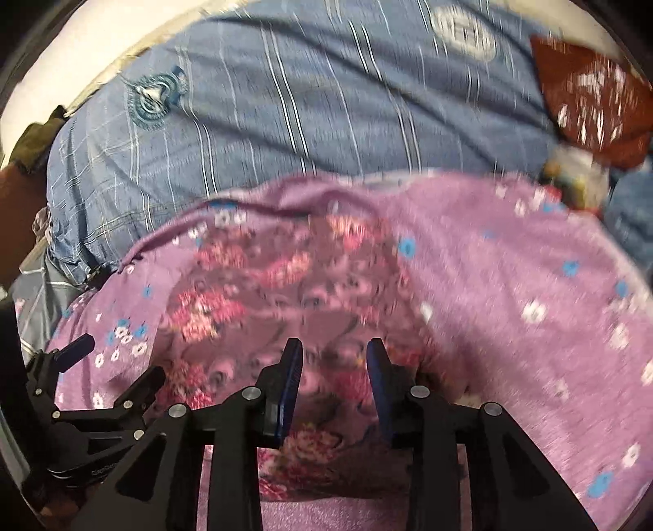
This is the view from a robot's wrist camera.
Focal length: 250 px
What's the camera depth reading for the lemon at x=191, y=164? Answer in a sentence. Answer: I can't spot any lemon.
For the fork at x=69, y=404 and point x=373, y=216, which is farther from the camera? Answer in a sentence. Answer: This photo doesn't show any fork.
